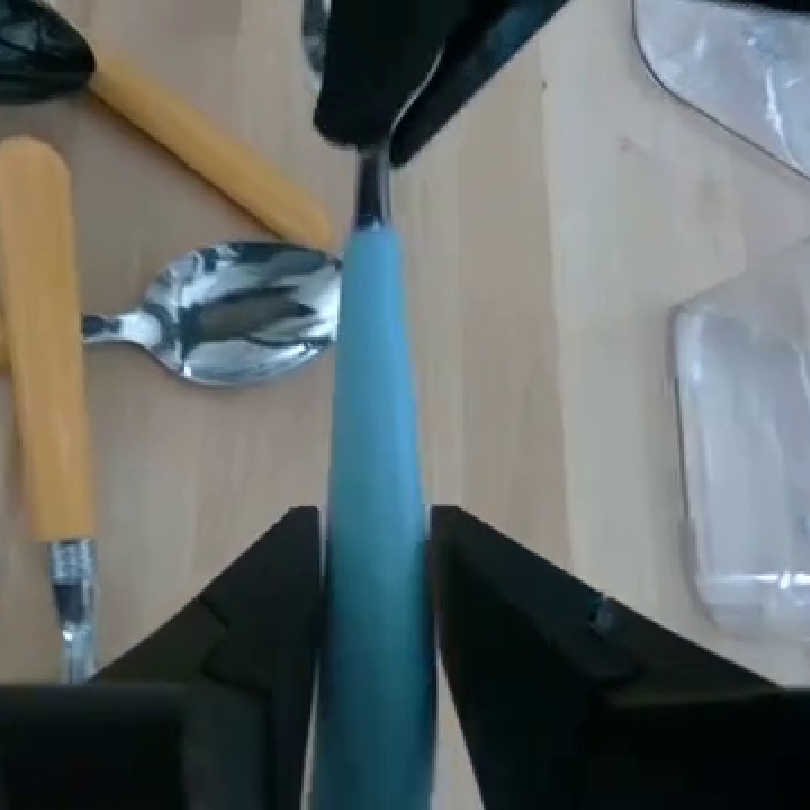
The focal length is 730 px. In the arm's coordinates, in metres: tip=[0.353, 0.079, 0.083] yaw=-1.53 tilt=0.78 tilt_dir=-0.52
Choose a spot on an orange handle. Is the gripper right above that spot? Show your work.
Orange handle: pixel (25, 167)
Spot straight below the gripper: (372, 531)
Offset right in the picture ~ -0.048 m
Offset up in the picture ~ 0.087 m
Picture right, in the arm's axes = (cos(yaw), sin(yaw)) = (cos(-1.53), sin(-1.53)) = (0.041, -0.999)
Picture up, in the arm's axes = (-sin(yaw), cos(yaw)) = (0.999, 0.041)
Move = offset right * picture right + offset up * picture up = -0.048 * (0.041, -0.999) + 0.087 * (0.999, 0.041) = (0.085, 0.052) m
Target = tip + move = (0.353, 0.079) + (0.085, 0.052) = (0.438, 0.131) m
Length of the move = sqrt(0.085**2 + 0.052**2) = 0.100 m
Lined up (within 0.02 m)? 0.100 >= 0.02, so no
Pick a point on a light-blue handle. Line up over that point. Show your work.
Light-blue handle: pixel (376, 660)
Spot straight below the gripper: (372, 531)
Offset right in the picture ~ -0.008 m
Offset up in the picture ~ -0.018 m
Picture right, in the arm's axes = (cos(yaw), sin(yaw)) = (cos(-1.53), sin(-1.53)) = (0.041, -0.999)
Picture up, in the arm's axes = (-sin(yaw), cos(yaw)) = (0.999, 0.041)
Move = offset right * picture right + offset up * picture up = -0.008 * (0.041, -0.999) + (-0.018) * (0.999, 0.041) = (-0.018, 0.007) m
Target = tip + move = (0.353, 0.079) + (-0.018, 0.007) = (0.335, 0.086) m
Length of the move = sqrt((-0.018)**2 + 0.007**2) = 0.019 m
Already lined up (within 0.02 m)? 0.019 < 0.02, so yes
